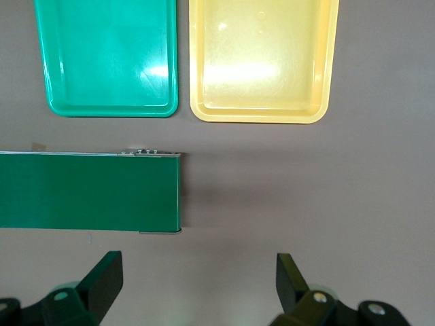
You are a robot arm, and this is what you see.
lateral gap from the jaws to the yellow tray seen at (261, 61): Right by 98 mm
the yellow tray seen at (261, 61) z distance from camera: 511 mm
Up/down (gripper camera) from the gripper's centerline to the yellow tray seen at (261, 61): Up
